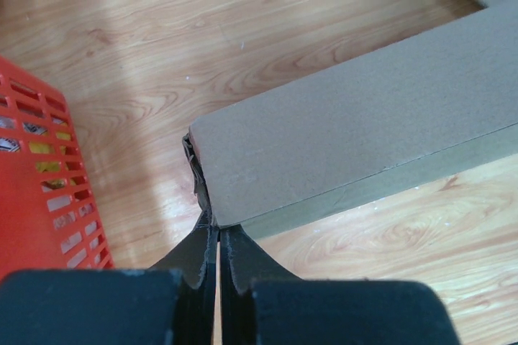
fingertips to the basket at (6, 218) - 12 cm
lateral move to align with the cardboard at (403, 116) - right 8 cm
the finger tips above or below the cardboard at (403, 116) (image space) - below
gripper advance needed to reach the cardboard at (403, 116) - 3 cm
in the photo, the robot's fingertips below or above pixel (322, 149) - below
